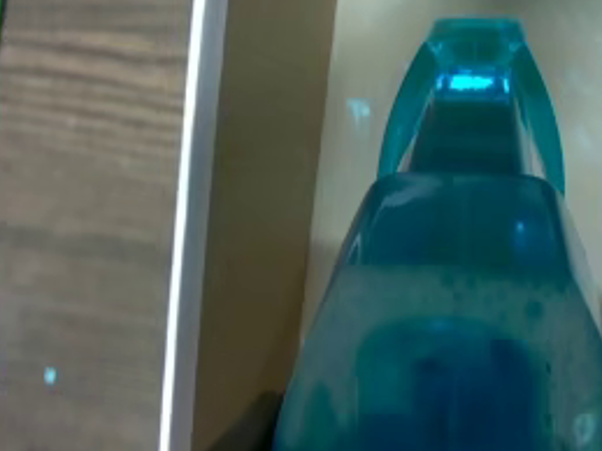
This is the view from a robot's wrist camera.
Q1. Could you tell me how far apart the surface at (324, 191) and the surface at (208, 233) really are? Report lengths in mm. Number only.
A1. 98

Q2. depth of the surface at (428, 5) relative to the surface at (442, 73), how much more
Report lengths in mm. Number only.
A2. 101

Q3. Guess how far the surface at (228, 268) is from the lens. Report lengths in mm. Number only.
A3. 190

